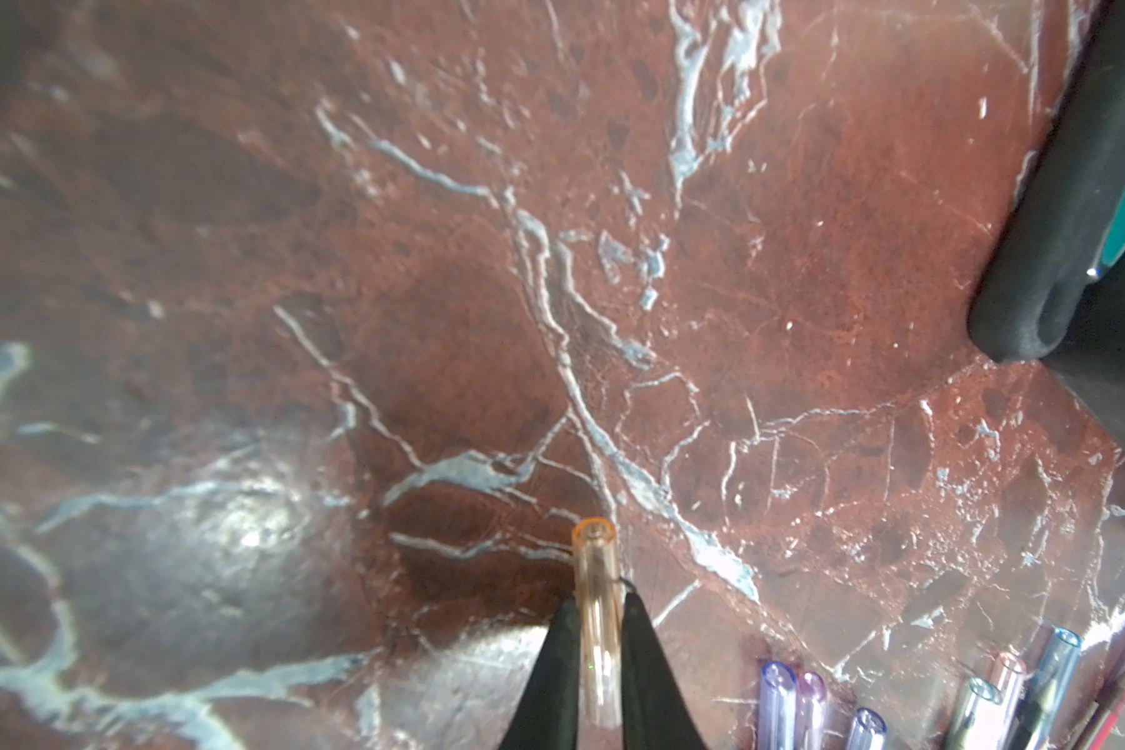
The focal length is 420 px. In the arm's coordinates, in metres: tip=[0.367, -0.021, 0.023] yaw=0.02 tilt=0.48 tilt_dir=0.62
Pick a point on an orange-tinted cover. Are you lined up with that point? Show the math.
Orange-tinted cover: at (595, 624)
Where the gripper would land: (598, 609)
Offset right in the image ≈ 0.000 m
Offset up in the image ≈ -0.004 m
Image right, in the arm's axes = (cos(yaw), sin(yaw)) = (cos(0.02), sin(0.02)) = (1.000, 0.020)
Image up, in the arm's axes = (-sin(yaw), cos(yaw)) = (-0.020, 1.000)
Move = offset right × image right + offset up × image up = 0.000 × (1.000, 0.020) + (-0.004) × (-0.020, 1.000) = (0.000, -0.004) m
Goal = tip + move = (0.367, -0.021) + (0.000, -0.004) = (0.367, -0.025) m
Distance to move = √(0.000² + (-0.004)²) = 0.004 m
Lined up (within 0.02 m)? 0.004 < 0.02, so yes
